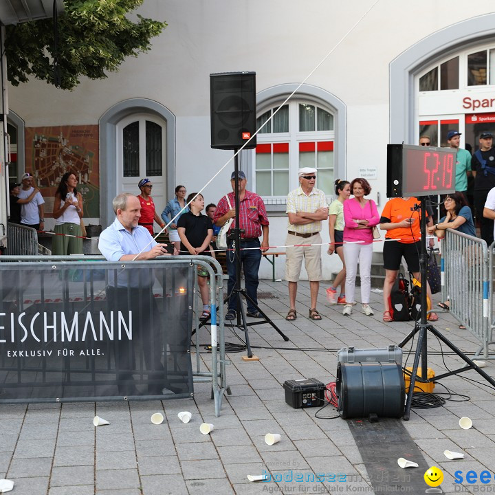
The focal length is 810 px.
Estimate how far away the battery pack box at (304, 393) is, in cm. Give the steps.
Opposite edges: (283, 387), (325, 387)
Physical size ≈ 33.6 cm
Apparent size = 325 - 283 = 42 px
Distance = focal length × physical size / apparent size = 810 × 33.6 / 42 = 648.0 cm
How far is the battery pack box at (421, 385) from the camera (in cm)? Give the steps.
Opposite edges: (403, 375), (435, 375)
Physical size ≈ 25.9 cm
Apparent size = 435 - 403 = 32 px
Distance = focal length × physical size / apparent size = 810 × 25.9 / 32 = 655.6 cm
